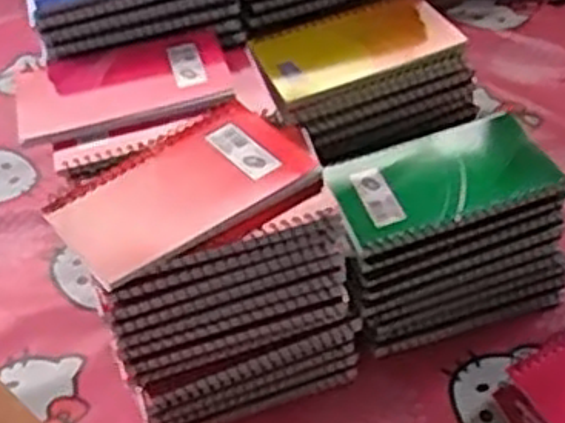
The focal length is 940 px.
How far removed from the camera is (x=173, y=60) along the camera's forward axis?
0.61 meters

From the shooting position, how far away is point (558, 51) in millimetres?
826

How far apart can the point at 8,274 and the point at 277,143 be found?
0.27 meters

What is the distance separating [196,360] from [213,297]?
0.04 meters

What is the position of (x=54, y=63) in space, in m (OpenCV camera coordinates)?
(-0.151, -0.098, 0.630)

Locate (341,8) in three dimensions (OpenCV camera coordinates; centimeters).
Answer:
(4.3, -14.7, 68.2)

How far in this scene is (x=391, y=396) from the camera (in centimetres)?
57.4

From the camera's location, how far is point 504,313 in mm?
603

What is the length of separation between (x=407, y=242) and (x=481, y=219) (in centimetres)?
4.6

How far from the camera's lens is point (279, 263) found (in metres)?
0.50

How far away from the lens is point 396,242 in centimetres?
54.0

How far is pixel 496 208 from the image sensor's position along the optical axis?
54.5cm

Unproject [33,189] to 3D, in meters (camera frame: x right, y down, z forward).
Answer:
(-0.200, -0.017, 0.762)

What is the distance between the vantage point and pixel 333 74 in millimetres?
627

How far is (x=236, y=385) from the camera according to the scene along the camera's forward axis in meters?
0.55
